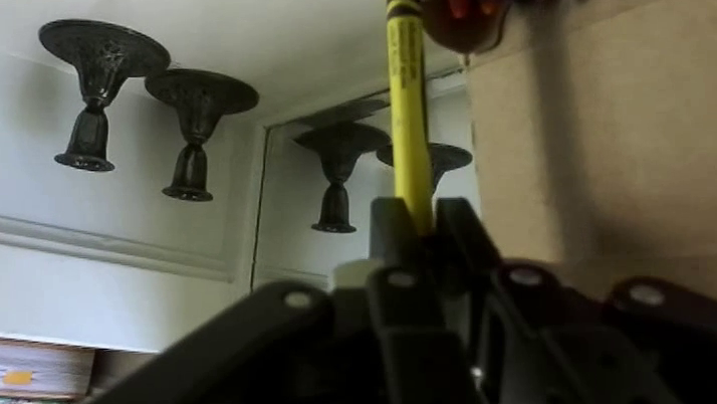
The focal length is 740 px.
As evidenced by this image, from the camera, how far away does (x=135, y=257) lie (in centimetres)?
56.3

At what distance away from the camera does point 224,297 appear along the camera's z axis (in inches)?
23.90

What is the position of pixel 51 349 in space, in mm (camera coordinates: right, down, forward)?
(-291, 140, 689)

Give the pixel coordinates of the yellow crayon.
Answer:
(409,99)

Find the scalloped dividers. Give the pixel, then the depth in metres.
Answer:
(471, 34), 0.192 metres

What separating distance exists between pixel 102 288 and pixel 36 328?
0.180ft

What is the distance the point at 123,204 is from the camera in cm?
57.0

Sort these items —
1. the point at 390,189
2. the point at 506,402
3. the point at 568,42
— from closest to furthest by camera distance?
the point at 506,402, the point at 568,42, the point at 390,189

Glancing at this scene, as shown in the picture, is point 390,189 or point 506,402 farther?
point 390,189

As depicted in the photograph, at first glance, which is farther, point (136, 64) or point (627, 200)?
point (136, 64)

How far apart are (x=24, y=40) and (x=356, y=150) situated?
0.30 meters

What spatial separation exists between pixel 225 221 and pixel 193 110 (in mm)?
108

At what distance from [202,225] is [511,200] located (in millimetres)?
457

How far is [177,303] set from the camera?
1.895ft

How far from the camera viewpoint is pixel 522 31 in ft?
0.61

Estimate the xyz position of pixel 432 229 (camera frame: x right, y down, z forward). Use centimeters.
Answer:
(1.6, 0.6, 16.1)

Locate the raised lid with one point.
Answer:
[636, 128]

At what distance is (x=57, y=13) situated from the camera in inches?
18.29

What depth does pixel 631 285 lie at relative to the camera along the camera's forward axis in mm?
128

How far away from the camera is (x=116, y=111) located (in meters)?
0.58
